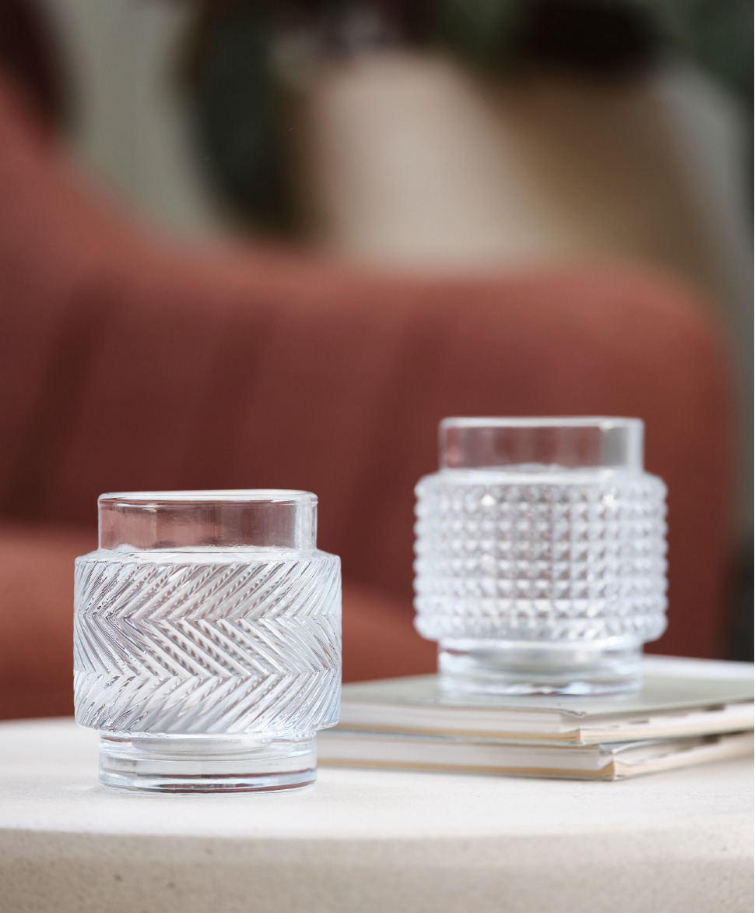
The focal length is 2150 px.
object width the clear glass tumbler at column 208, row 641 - 8.1 cm.
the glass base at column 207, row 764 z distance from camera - 64.6 cm.
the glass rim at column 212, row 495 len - 6.8 cm.
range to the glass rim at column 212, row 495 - 66.3 cm.
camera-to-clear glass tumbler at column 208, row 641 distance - 64.8 cm.
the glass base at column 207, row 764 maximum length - 6.6 cm.
